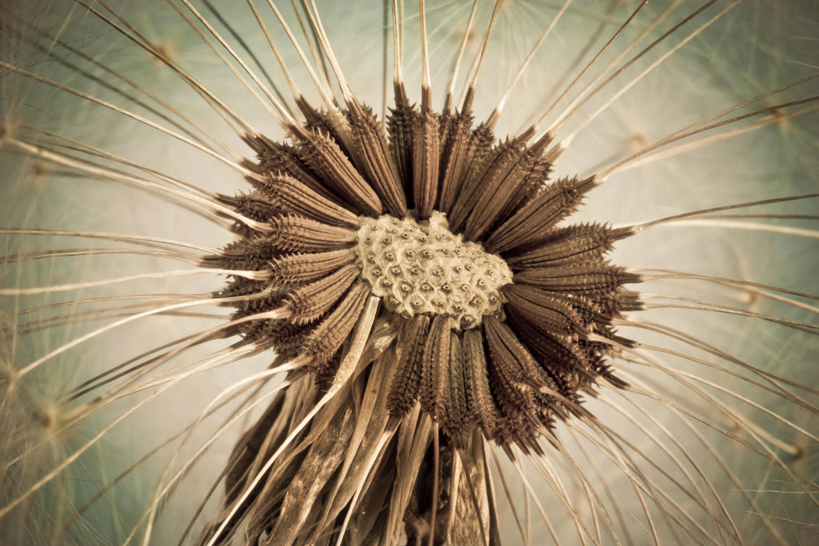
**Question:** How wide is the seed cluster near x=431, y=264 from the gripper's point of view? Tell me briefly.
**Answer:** roughly 0.5 inches

